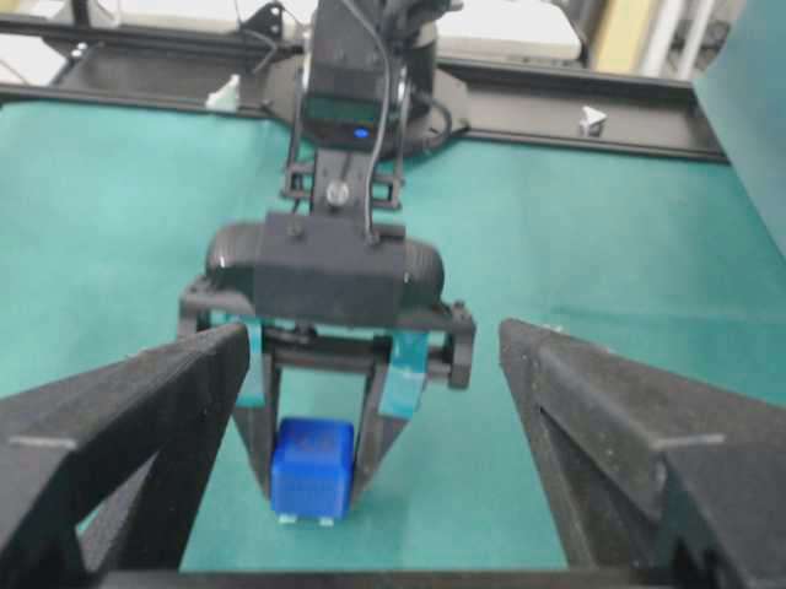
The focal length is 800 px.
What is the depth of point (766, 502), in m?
0.079
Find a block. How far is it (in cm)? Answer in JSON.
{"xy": [312, 465], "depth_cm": 35.5}
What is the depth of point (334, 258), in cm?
28.3
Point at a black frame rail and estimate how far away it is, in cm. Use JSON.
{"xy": [590, 106], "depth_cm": 82.7}
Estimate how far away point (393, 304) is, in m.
0.289
